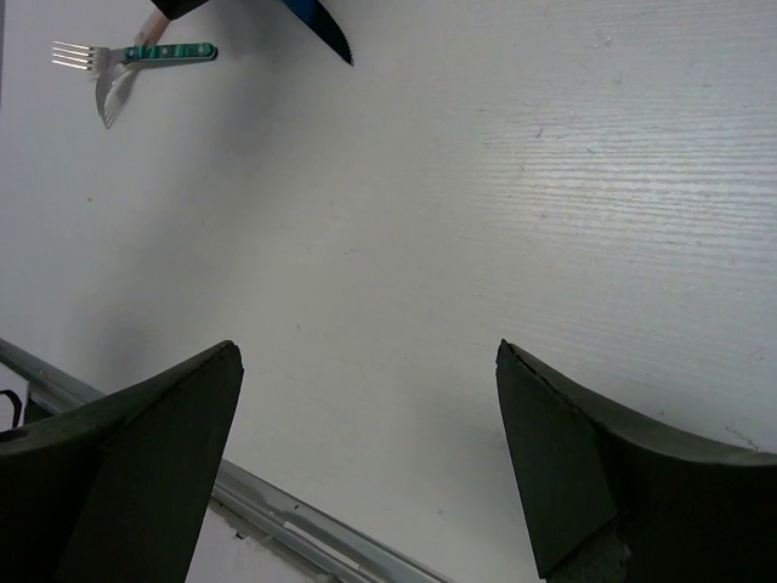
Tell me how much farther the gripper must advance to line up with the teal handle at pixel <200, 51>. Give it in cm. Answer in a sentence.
The approach depth from the fingertips to the teal handle at pixel <200, 51> is about 34.9 cm.

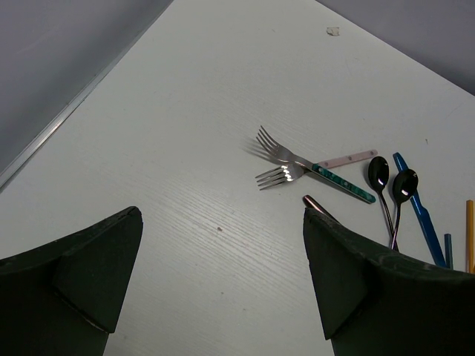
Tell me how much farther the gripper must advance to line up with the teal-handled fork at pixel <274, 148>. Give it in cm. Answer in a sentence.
The approach depth from the fingertips to the teal-handled fork at pixel <274, 148> is about 23.1 cm.

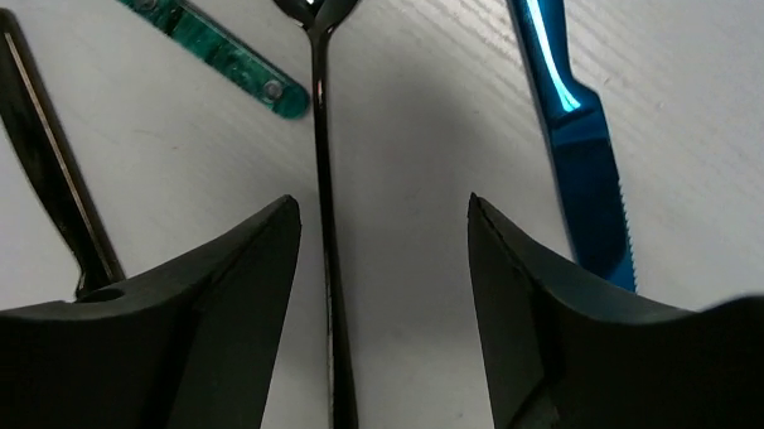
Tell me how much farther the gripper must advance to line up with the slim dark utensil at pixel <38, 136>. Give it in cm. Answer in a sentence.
The approach depth from the fingertips to the slim dark utensil at pixel <38, 136> is about 2.8 cm.

